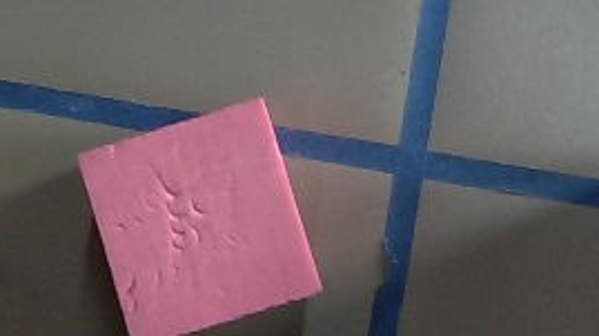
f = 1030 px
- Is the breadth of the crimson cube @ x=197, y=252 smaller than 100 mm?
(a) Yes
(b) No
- (a)
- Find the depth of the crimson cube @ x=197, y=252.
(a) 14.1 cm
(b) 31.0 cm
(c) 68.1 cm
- (b)
